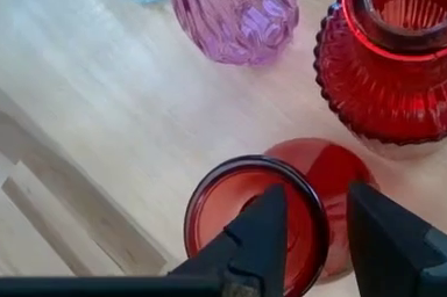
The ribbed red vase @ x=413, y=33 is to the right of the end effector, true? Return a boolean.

true

